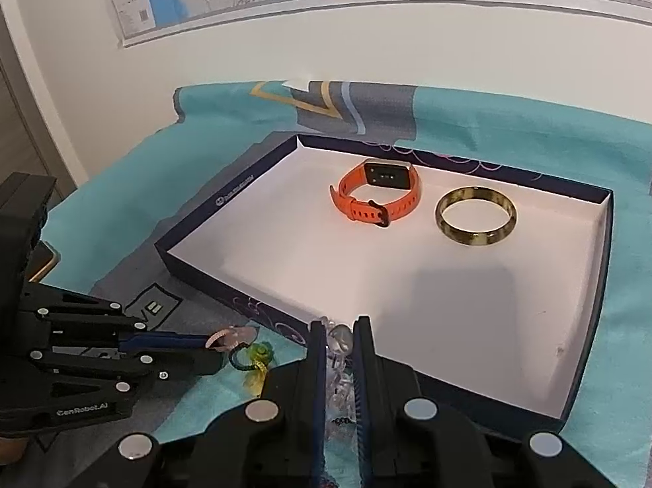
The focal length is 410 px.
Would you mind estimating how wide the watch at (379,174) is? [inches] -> 2.8
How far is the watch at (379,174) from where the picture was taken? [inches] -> 13.5
